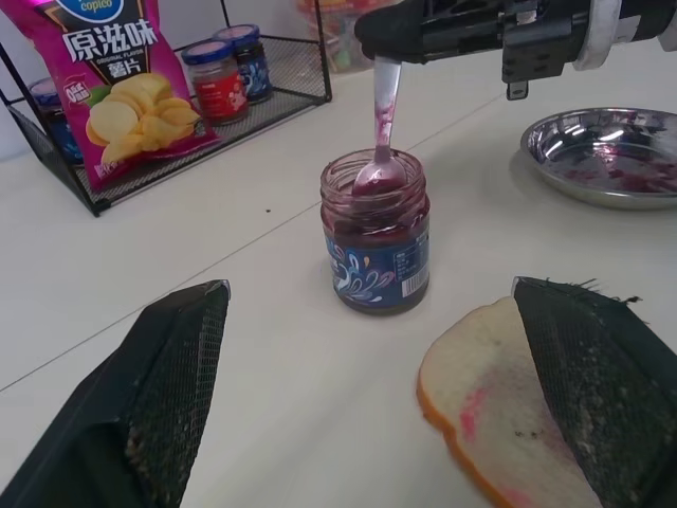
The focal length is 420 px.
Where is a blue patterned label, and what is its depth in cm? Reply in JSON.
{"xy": [370, 271], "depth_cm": 22.3}
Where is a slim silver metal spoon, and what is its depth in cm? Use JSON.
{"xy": [381, 122], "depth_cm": 22.0}
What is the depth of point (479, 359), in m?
0.201
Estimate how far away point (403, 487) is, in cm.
17.7
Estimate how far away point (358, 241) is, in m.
0.211
